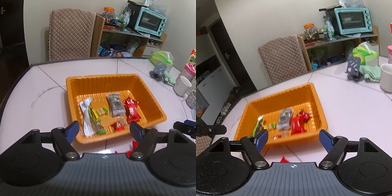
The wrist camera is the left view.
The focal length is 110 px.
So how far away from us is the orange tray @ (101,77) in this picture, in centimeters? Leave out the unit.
37.6
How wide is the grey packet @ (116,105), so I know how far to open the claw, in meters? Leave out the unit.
0.044
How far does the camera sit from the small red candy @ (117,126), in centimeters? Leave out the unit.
31.1
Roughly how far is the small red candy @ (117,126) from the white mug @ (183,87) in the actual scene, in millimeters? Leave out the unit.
433
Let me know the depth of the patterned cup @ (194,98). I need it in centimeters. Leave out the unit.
44.2
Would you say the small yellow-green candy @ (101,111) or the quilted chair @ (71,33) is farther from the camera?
quilted chair
